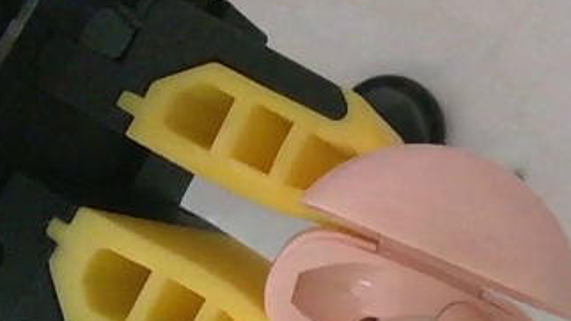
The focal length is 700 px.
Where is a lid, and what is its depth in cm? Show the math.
Position in the image: (447, 211)
Opposite edges: (436, 275), (485, 161)
Size in the image = √((485 − 436)² + (275 − 161)²) = 124 px
True size ≈ 1.9 cm
Distance from the camera = focal length × true size / size in the image = 700 × 1.9 / 124 = 10.7 cm
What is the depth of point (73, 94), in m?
0.120
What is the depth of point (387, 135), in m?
0.125
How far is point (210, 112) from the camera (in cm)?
12.7
